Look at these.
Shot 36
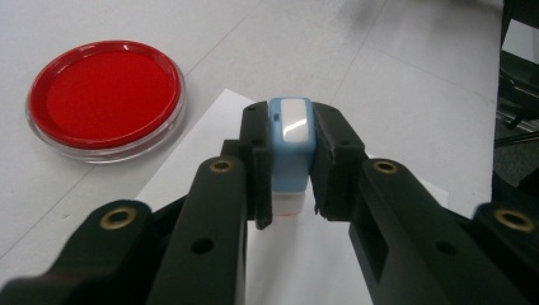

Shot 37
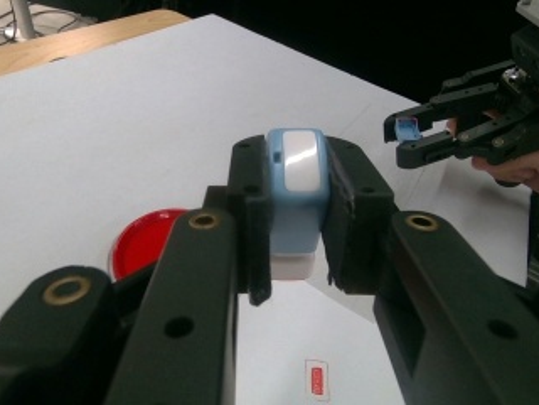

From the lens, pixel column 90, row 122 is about three hundred twenty-eight millimetres away.
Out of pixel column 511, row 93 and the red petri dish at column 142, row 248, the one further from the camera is pixel column 511, row 93.
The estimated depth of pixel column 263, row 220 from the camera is eighty-three millimetres.
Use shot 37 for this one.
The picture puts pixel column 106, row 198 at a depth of two hundred sixty-nine millimetres.
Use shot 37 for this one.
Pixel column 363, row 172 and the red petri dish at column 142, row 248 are one hundred seventy-six millimetres apart.
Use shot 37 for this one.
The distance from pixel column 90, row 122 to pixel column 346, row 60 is seven hundred forty-five millimetres.
